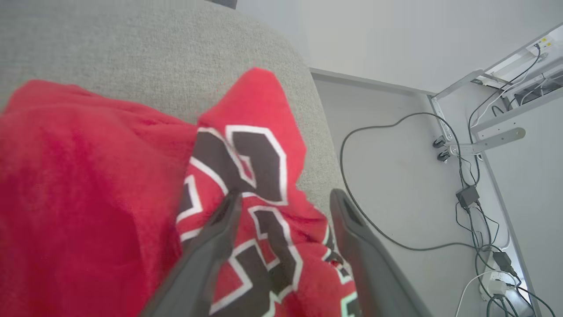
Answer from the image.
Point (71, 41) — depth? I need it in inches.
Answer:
Looks like 6 inches.
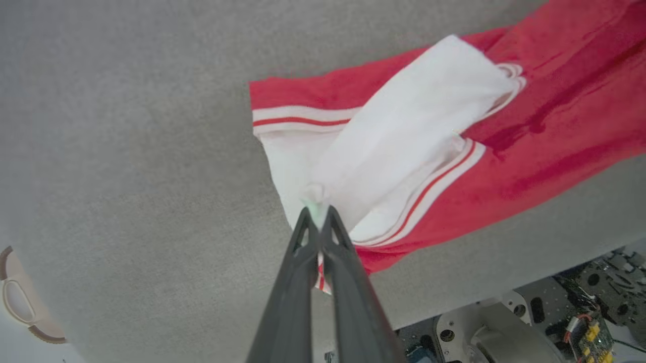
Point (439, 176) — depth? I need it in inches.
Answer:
Looks like 8 inches.
